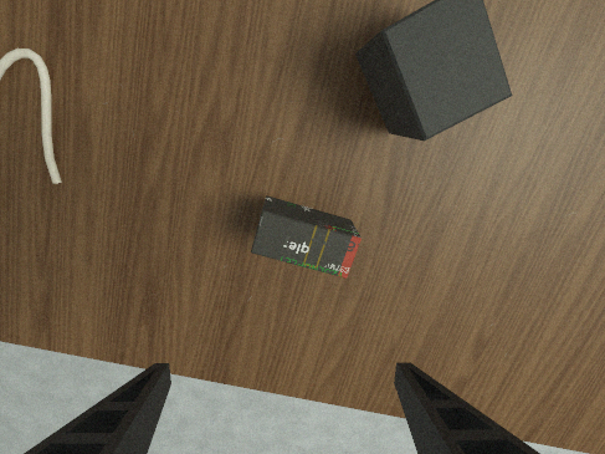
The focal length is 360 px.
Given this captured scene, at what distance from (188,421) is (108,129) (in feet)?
4.108

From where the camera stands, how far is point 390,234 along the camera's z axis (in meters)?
0.257

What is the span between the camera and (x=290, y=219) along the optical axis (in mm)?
209

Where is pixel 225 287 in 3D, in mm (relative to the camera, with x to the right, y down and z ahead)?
(-58, 46, 265)

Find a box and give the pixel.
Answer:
[306, 238]

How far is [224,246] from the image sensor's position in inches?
10.06

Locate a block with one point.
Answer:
(435, 65)

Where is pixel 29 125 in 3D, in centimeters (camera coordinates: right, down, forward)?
(-17.6, -6.5, 22.6)

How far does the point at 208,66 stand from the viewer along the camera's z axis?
8.65 inches

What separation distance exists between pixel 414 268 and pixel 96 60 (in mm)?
251

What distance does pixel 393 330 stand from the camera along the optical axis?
0.281m

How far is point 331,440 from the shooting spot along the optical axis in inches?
49.34

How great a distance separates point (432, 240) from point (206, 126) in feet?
0.574

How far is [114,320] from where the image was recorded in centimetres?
27.0

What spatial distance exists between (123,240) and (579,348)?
36.5cm

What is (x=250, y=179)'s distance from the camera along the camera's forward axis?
9.51 inches
